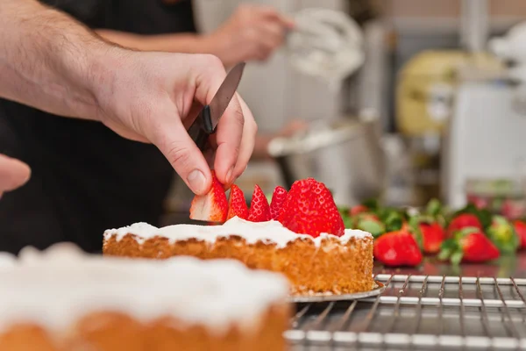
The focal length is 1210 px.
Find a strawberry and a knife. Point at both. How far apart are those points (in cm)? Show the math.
Strawberry: at (311, 210), depth ≈ 91.2 cm
Knife: at (216, 108), depth ≈ 95.8 cm
Offset in the image plane ≈ 10.8 cm
Depth offset = 95.8 − 91.2 = 4.6 cm
Total distance = √(offset in the image plane² + depth offset²) = √(10.8² + 4.6²) = 11.7 cm
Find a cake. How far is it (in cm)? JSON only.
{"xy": [260, 251], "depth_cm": 88.1}
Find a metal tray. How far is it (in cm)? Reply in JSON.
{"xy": [338, 296], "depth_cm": 87.7}
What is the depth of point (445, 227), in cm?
130.5
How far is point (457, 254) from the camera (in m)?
1.171
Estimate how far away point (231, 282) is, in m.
0.641
